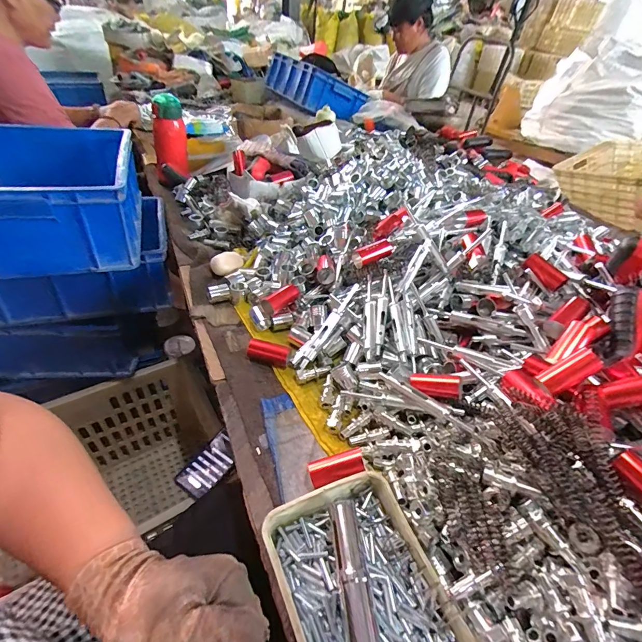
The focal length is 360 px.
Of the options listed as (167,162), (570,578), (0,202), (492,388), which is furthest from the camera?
(167,162)

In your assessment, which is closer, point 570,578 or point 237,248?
point 570,578

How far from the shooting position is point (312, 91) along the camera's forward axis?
1327 mm

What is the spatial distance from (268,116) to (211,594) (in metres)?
1.178

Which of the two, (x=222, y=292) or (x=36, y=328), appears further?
(x=36, y=328)

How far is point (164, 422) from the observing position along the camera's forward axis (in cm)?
102.4

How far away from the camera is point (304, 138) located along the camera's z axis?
1025 millimetres

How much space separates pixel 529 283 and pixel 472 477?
335 millimetres

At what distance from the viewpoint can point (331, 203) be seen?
765 mm

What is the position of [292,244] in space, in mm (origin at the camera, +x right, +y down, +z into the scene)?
(-56, -153, 728)

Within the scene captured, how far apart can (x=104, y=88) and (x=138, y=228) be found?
1.751 m

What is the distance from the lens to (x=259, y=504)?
398mm

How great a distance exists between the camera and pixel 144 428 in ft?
3.294

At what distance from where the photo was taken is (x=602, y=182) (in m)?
1.720

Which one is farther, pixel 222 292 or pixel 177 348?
pixel 177 348

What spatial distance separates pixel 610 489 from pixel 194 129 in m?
1.113

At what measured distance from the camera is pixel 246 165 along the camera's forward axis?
87.4 centimetres

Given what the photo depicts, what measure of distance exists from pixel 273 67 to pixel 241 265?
1.273 metres

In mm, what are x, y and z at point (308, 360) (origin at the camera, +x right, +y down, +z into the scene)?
(-19, 58, 535)

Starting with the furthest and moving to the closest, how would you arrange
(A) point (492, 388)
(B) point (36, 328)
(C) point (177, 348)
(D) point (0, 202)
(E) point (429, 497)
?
1. (C) point (177, 348)
2. (B) point (36, 328)
3. (D) point (0, 202)
4. (A) point (492, 388)
5. (E) point (429, 497)

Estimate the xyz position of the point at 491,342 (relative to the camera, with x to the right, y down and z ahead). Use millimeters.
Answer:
(245, 30, 524)

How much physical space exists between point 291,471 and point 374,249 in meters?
0.355

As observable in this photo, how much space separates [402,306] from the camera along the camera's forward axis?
56.4 centimetres
